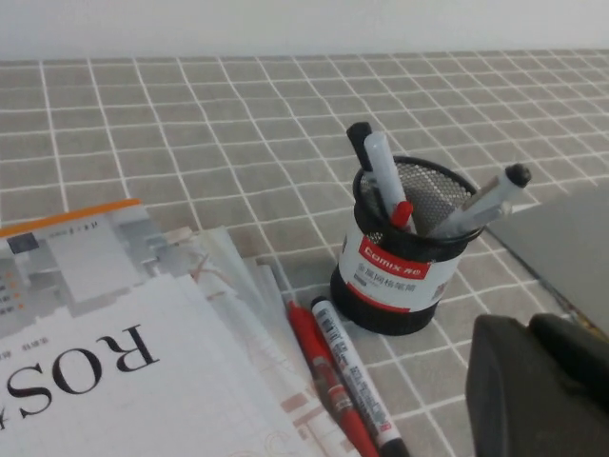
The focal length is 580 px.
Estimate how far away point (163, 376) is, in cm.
31.8
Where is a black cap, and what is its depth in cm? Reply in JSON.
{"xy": [517, 171], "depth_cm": 33.9}
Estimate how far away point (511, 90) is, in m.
0.78
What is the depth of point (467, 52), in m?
0.86
